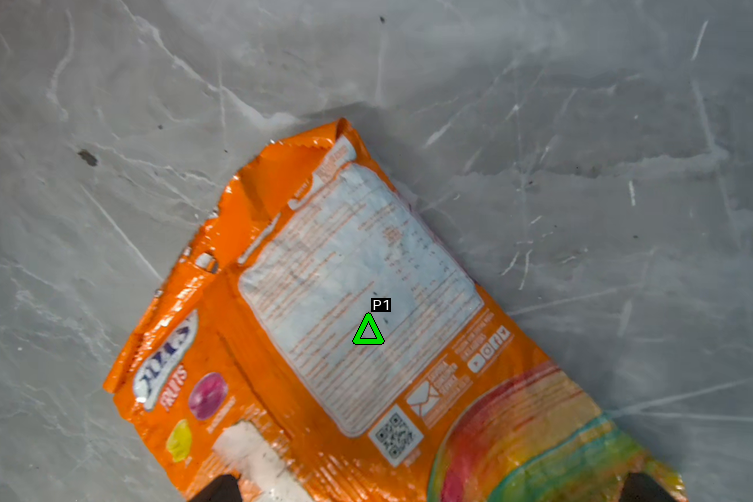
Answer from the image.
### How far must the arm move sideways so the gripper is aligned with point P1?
0.017 m to the left

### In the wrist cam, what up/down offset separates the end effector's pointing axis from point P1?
0.022 m up

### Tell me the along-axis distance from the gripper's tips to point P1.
0.035 m

